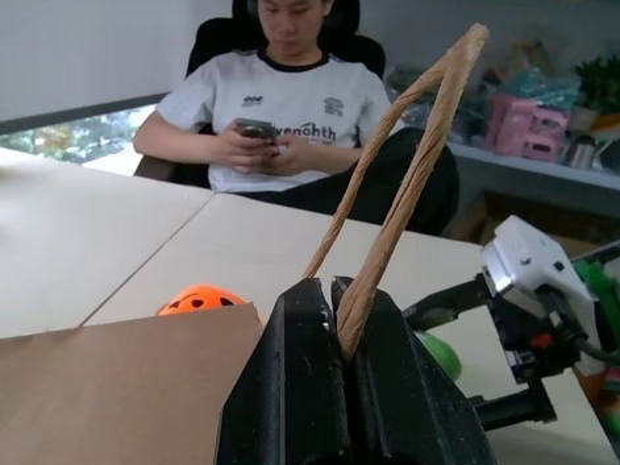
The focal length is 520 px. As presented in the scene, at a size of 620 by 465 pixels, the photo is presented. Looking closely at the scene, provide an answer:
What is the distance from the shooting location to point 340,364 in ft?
0.216

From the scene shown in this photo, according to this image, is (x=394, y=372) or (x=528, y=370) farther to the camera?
(x=528, y=370)

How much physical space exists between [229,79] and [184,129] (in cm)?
14.6

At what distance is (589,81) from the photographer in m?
1.422

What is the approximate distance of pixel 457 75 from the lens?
7.4 centimetres

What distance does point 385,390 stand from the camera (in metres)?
0.061

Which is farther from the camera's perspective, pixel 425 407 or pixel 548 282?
pixel 548 282

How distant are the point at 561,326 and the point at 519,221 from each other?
0.063m

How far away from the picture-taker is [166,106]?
1.153 m

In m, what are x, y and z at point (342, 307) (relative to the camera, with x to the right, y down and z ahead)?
(0.005, 0.011, 0.074)

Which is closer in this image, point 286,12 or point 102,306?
point 102,306

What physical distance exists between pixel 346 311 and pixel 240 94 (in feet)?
3.662

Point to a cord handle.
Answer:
[415,170]

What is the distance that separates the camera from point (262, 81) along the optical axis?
1.140m

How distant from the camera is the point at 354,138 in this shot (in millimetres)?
1205

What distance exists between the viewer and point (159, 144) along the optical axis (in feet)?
3.641

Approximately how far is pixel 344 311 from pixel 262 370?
0.014 meters

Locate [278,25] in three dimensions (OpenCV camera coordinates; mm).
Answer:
(-66, -424, 1088)
